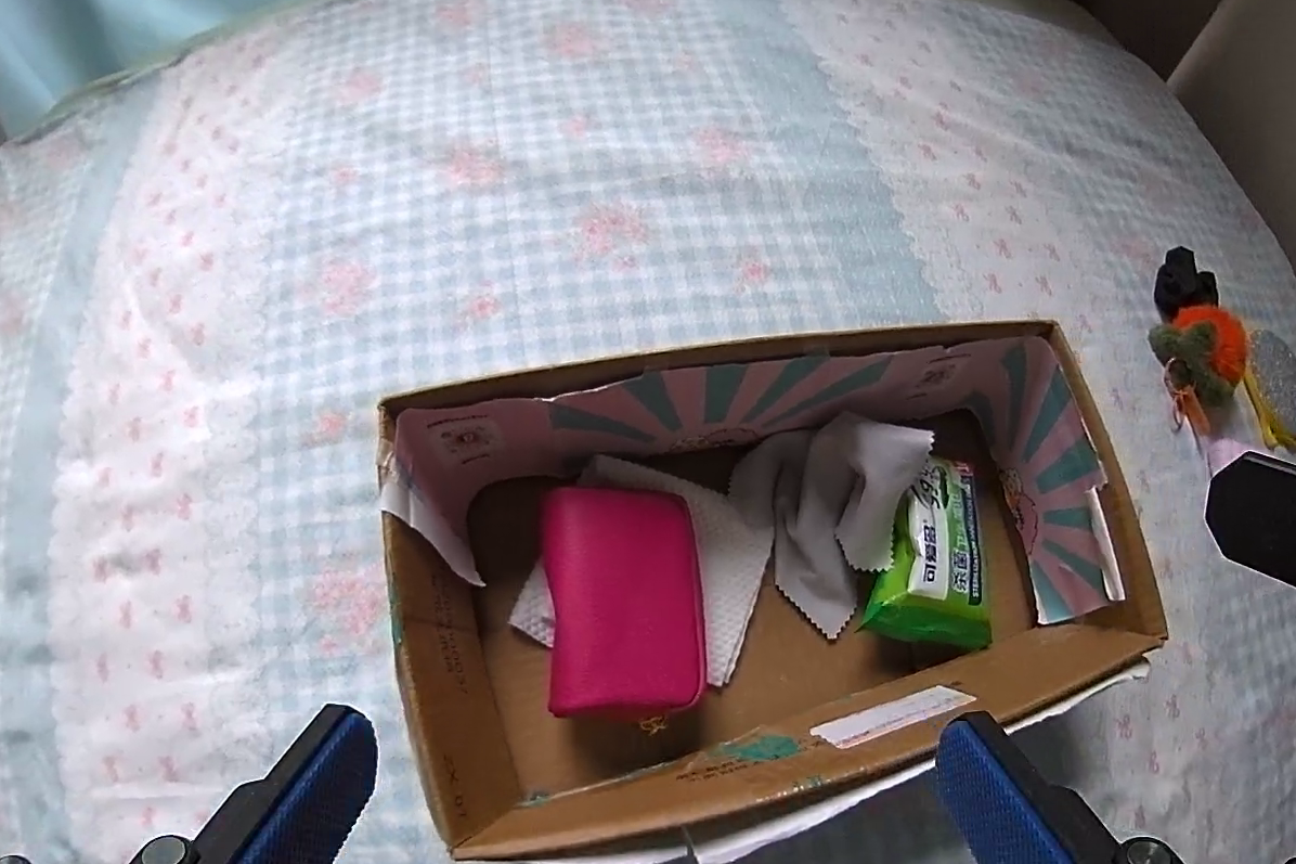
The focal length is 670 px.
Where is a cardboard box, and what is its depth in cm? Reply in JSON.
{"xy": [812, 719], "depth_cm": 28.4}
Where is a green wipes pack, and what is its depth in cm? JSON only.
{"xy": [927, 596], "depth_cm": 29.1}
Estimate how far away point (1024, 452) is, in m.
0.319
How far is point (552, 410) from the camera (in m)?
0.263
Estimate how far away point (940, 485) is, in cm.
31.2
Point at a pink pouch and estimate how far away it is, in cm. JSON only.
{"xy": [619, 552], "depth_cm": 28.0}
